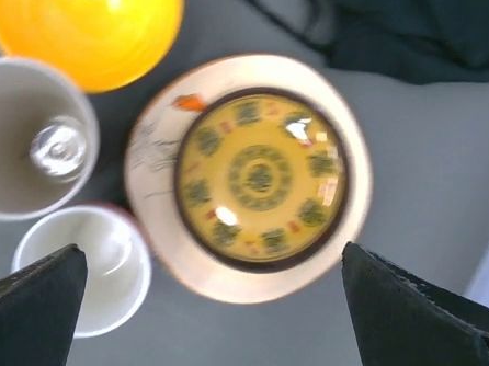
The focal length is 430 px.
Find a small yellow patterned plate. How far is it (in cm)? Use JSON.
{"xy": [260, 173], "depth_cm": 36.2}
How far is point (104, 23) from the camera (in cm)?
31.0
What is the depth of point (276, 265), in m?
0.357
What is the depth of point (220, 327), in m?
0.389
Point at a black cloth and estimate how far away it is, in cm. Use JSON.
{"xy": [435, 3], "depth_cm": 34.8}
